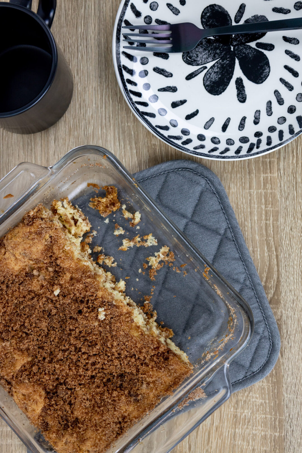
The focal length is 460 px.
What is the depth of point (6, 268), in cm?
39.3
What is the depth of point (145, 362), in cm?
39.1
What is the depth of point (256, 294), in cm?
41.4
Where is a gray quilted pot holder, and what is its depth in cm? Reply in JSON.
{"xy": [219, 249], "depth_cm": 41.6}
